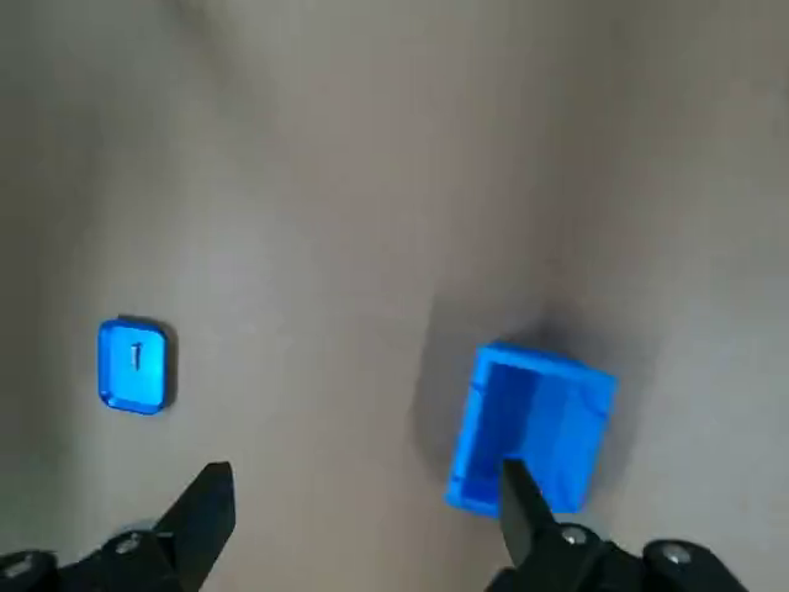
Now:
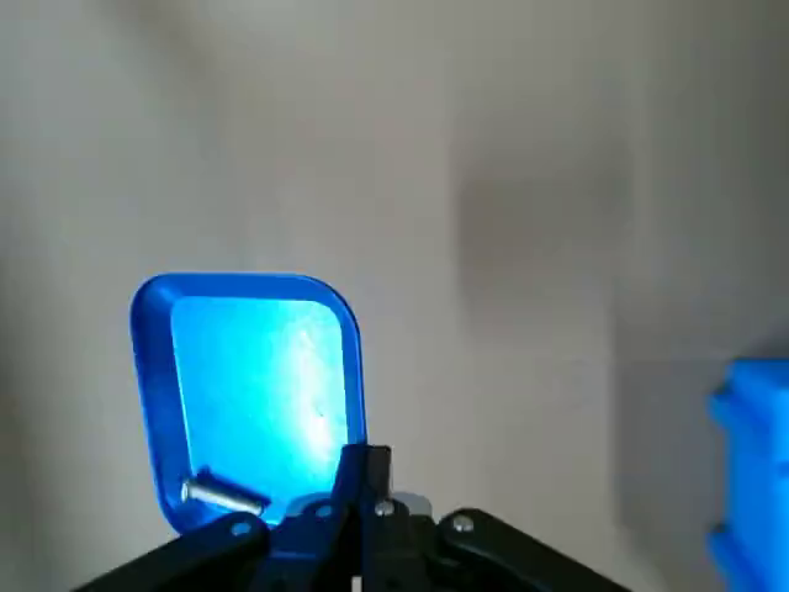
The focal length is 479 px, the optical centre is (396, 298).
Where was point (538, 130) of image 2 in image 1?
[420, 182]
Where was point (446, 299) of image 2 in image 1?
[346, 267]
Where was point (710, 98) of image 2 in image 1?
[512, 192]
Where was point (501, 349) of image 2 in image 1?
[370, 305]
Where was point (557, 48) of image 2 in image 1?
[441, 140]
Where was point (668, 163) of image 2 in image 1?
[484, 221]
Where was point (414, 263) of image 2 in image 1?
[332, 240]
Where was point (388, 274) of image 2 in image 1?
[315, 243]
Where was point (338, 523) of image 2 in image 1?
on the gripper
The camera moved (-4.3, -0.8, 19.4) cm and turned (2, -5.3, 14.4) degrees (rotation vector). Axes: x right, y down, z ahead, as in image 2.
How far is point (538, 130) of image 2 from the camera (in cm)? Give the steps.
Same point in image 1: (420, 182)
Lens distortion: small
Corrected for the turn = (420, 182) rotated by (-2, 5.3, -14.4) degrees = (436, 191)
Disparity in x = 436 − 538 = -102 px
Pixels from centre = 436 − 396 = 40 px
Depth = (focal length × move right − pixels from centre × move ahead) ÷ disparity = (479 × (-4.3) − 40 × 19.4) ÷ (-102) = (-2059.7 − 776) ÷ (-102) = -2835.7 ÷ (-102) = 27.8 cm
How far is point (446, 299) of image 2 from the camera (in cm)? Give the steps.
Same point in image 1: (346, 267)
Lens distortion: small
Corrected for the turn = (346, 267) rotated by (-2, 5.3, -14.4) degrees = (386, 292)
Disparity in x = 386 − 446 = -60 px
Pixels from centre = 386 − 396 = -10 px
Depth = (focal length × move right − pixels from centre × move ahead) ÷ disparity = (479 × (-4.3) − (-10) × 19.4) ÷ (-60) = (-2059.7 − (-194)) ÷ (-60) = -1865.7 ÷ (-60) = 31.1 cm
